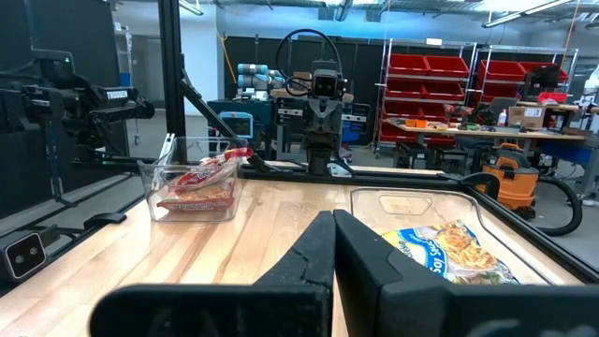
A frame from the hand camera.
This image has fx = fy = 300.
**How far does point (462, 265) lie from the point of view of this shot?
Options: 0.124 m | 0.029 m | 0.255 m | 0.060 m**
0.255 m

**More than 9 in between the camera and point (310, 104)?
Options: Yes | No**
Yes

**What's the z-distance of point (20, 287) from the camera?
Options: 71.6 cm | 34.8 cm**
34.8 cm

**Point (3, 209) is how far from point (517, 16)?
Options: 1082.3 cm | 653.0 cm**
653.0 cm

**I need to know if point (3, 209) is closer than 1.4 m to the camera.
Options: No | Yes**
No

